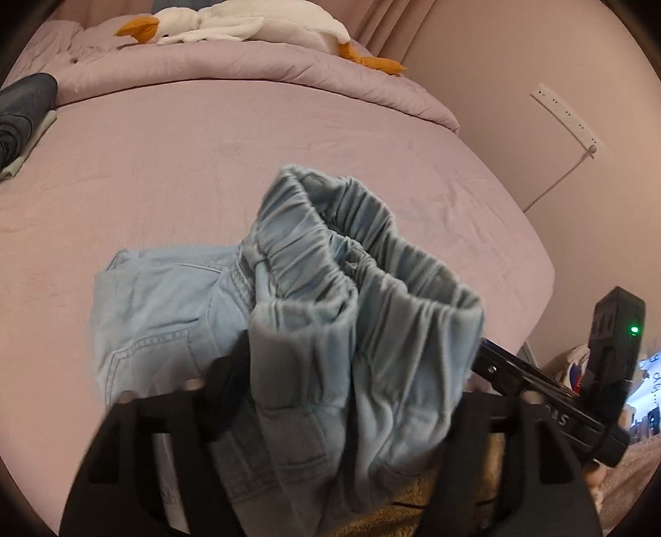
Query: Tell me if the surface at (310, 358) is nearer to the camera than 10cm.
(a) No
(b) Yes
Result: (b)
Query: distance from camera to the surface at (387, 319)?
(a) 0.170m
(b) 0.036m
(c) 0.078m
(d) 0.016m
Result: (c)
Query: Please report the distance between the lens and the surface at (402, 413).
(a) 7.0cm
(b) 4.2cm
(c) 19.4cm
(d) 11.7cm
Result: (a)
